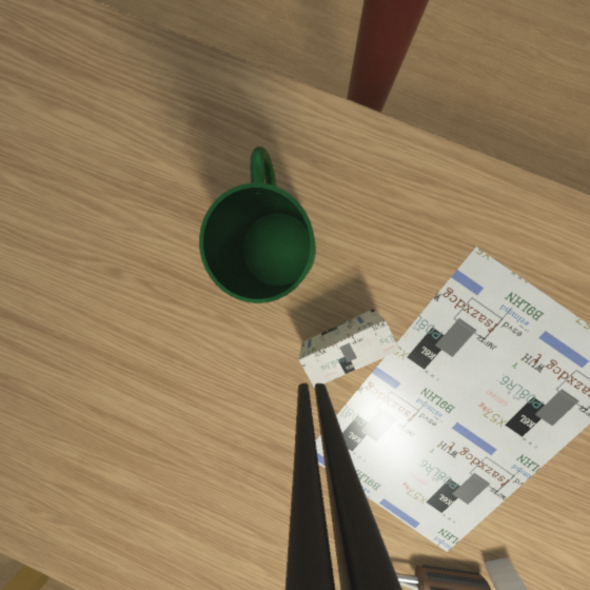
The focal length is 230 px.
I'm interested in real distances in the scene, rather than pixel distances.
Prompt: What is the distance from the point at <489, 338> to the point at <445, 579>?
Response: 289 mm.

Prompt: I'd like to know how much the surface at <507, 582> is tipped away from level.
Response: 90°.

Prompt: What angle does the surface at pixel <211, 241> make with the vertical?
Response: 0°.

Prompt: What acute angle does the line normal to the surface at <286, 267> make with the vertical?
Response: 0°.

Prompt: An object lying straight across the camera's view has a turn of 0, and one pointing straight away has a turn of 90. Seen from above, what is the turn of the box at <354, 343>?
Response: 28°.

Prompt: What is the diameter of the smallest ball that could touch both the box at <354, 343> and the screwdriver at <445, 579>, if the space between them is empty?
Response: 273 mm.

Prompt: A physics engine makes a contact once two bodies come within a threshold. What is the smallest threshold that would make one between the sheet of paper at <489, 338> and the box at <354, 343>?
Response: 15 mm.

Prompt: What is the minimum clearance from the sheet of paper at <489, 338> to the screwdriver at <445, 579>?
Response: 20 mm.

